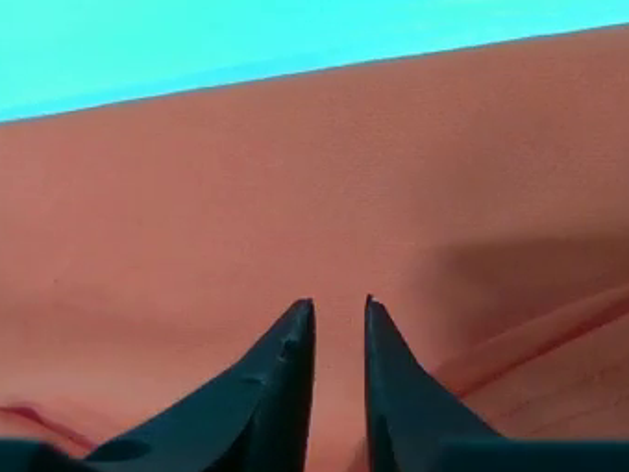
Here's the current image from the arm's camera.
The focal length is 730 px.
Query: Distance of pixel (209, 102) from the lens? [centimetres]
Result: 19.6 centimeters
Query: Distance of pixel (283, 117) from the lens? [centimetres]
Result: 17.9 centimeters
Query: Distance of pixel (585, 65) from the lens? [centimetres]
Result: 12.9 centimeters
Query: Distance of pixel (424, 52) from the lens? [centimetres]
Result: 15.3 centimeters
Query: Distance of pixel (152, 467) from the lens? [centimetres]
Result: 7.5 centimeters
